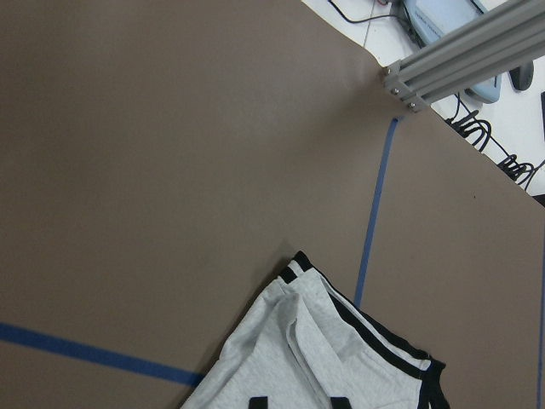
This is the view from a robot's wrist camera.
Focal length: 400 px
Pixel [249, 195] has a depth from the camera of 358 millimetres.
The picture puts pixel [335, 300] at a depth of 380 millimetres.
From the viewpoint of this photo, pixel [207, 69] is 355 millimetres away.
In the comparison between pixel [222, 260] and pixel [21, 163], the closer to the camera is pixel [21, 163].
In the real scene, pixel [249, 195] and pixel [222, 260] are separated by 64 millimetres, point to point.
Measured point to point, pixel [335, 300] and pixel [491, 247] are 324 millimetres apart.
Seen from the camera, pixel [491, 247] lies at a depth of 574 millimetres.
